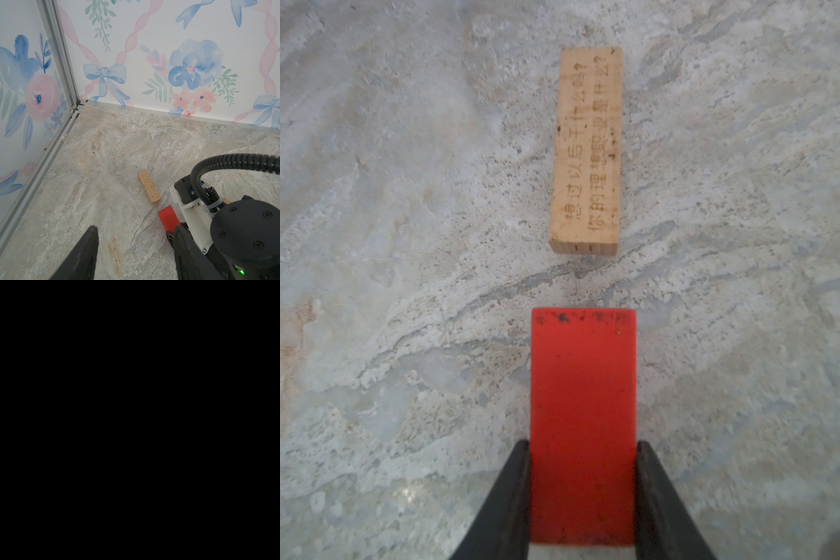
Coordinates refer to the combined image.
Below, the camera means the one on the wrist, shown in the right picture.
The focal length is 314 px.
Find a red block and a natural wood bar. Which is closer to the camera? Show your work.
Red block: pixel (582, 388), depth ≈ 8.9 cm
Natural wood bar: pixel (586, 150), depth ≈ 11.7 cm
Depths: 8.9 < 11.7
Answer: red block
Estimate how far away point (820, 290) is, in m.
0.12
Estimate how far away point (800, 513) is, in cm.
10.5
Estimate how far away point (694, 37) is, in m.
0.14
